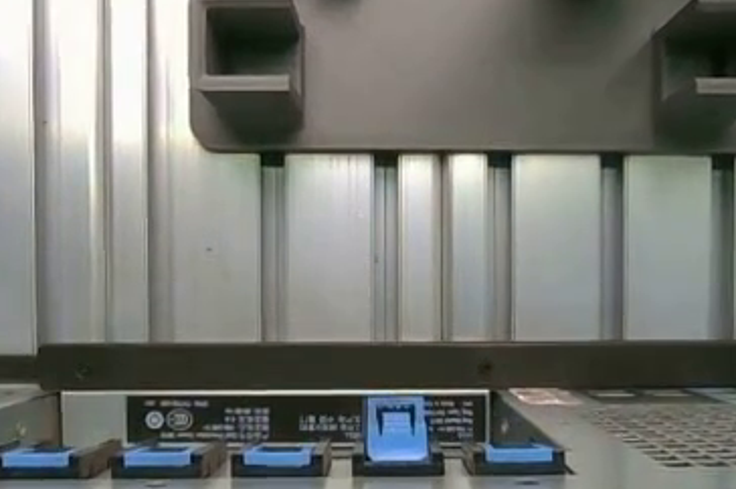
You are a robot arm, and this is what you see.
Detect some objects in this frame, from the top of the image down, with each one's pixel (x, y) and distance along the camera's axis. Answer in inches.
- blue latch: [395, 431], 5.8 in
- blue latch: [494, 453], 5.3 in
- blue latch: [265, 455], 5.3 in
- blue latch: [154, 455], 5.3 in
- blue latch: [21, 457], 5.2 in

